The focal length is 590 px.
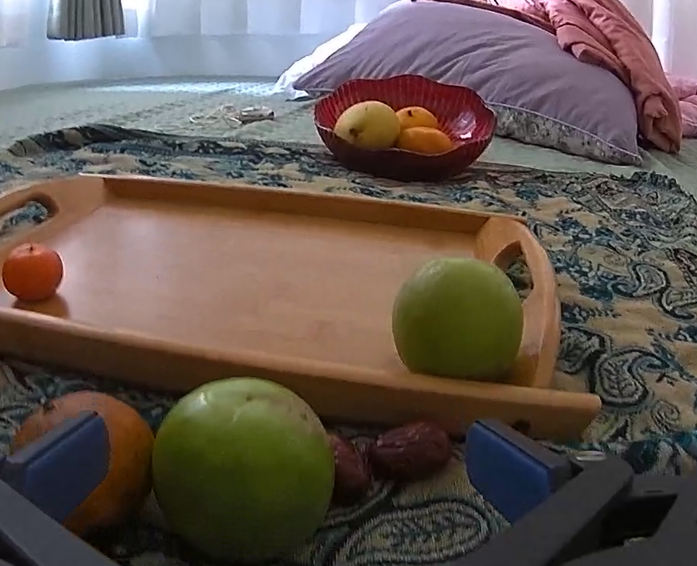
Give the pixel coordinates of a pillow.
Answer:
[488,64]

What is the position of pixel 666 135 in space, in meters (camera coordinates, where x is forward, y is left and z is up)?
(1.033, -0.629, 0.284)

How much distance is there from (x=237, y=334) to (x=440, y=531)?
148 millimetres

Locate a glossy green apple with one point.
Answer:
[243, 469]

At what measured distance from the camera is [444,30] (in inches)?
42.58

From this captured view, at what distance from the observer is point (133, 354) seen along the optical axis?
24.2 cm

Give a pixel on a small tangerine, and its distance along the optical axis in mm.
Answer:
[32,270], 293 mm

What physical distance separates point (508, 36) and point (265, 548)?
3.619 ft

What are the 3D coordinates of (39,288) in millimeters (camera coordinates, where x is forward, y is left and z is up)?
(296, 167, -3)

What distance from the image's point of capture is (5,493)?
0.232 ft

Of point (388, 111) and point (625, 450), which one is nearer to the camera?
point (625, 450)

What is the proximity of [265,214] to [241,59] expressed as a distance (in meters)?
1.504

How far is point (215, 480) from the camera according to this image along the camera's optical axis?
0.517ft

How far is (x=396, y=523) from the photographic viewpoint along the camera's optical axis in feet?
0.631

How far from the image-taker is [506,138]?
3.232 feet

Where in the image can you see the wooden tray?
(216, 349)

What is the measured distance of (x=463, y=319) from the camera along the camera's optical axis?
0.780 feet

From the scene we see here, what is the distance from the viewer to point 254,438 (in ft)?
0.537

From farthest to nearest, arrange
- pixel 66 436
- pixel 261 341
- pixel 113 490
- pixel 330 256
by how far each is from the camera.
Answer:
1. pixel 330 256
2. pixel 261 341
3. pixel 113 490
4. pixel 66 436

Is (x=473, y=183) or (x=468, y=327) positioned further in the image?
(x=473, y=183)

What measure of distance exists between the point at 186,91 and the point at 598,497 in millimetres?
1462
